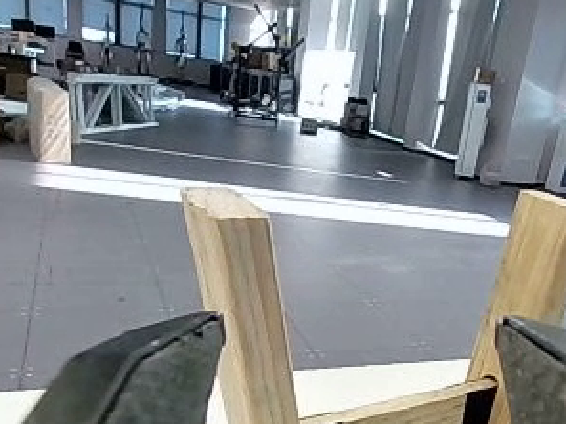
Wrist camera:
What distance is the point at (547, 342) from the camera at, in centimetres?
7.4
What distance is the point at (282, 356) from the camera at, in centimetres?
19.8
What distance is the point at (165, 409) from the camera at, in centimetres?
7.9
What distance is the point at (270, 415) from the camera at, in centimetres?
20.1
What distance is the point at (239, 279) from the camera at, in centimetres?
18.5
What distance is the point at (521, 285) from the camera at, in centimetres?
25.6
